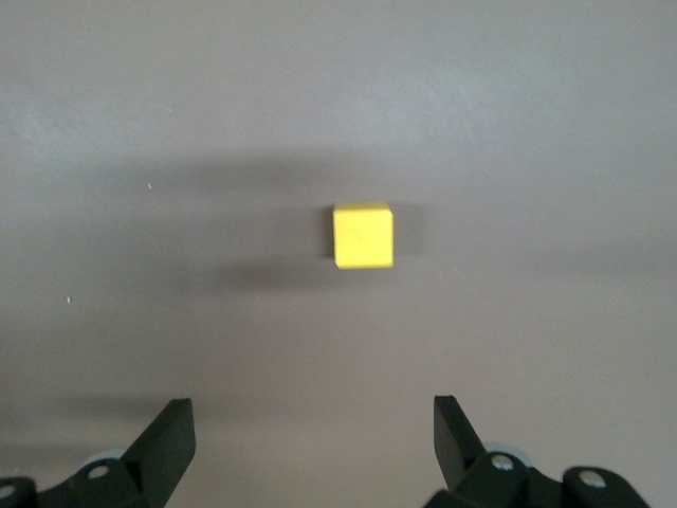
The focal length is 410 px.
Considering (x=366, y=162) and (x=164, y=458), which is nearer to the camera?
(x=164, y=458)

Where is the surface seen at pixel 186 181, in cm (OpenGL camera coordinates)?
(-14.8, 7.1, -39.2)

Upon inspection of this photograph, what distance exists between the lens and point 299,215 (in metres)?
0.399

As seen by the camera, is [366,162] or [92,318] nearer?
[366,162]

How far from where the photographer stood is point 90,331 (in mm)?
436

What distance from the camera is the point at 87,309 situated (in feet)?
1.409

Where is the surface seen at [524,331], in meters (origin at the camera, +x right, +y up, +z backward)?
(0.191, -0.079, -0.425)

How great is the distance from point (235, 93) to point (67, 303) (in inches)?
11.10

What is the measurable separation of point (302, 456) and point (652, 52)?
20.92 inches

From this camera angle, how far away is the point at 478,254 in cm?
40.5

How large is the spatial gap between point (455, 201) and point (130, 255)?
328mm

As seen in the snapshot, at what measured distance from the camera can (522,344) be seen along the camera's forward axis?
42.9cm

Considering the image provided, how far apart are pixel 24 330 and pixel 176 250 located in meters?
0.197

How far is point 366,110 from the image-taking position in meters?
0.372

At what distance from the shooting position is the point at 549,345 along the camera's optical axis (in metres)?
0.429

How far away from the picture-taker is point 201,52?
36.2 centimetres

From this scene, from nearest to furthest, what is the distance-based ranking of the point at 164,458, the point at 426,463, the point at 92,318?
the point at 164,458, the point at 92,318, the point at 426,463
